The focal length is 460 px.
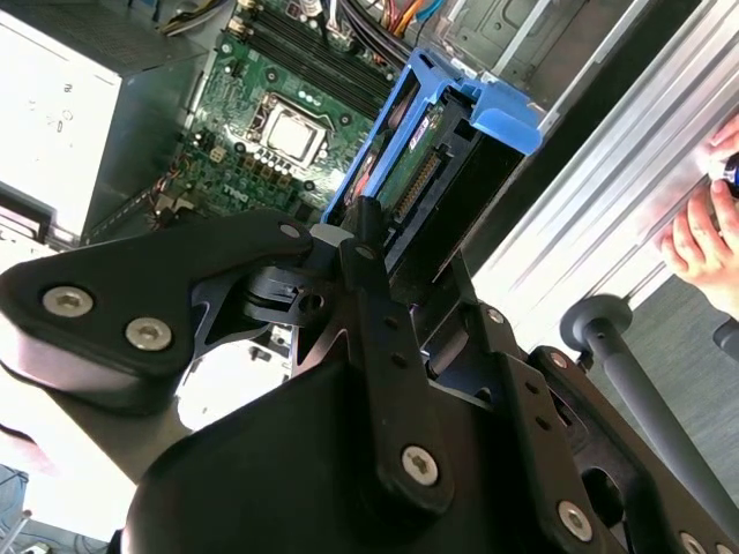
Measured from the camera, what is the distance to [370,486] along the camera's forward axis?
0.206 feet

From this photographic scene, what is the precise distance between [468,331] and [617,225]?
43.0 centimetres

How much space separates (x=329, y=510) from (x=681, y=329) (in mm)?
1858

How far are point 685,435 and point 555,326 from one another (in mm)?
165

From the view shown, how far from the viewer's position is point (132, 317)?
7.0cm

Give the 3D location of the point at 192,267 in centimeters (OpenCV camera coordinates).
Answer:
(-3.3, -0.1, 8.5)

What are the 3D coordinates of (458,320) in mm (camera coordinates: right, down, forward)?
(26, 13, 129)

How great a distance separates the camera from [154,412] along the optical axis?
0.227ft

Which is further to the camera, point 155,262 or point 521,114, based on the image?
point 521,114

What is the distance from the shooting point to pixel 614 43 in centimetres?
24.4

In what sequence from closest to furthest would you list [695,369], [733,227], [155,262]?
[155,262] < [733,227] < [695,369]

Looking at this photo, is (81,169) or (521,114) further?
(81,169)

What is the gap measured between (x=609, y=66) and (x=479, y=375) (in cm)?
22.1

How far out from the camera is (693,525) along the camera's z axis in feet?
0.265

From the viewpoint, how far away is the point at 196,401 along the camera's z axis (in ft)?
2.122

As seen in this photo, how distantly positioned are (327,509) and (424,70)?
144 mm

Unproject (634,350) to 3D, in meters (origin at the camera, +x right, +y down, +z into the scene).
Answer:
(0.947, 0.271, 1.615)

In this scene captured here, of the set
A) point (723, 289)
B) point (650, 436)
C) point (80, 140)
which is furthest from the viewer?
point (723, 289)

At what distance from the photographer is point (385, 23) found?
0.326 metres

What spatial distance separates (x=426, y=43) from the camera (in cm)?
34.2

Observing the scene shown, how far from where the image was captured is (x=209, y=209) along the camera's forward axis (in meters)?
0.472

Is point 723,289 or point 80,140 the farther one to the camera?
point 723,289

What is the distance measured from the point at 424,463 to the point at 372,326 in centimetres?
2.9
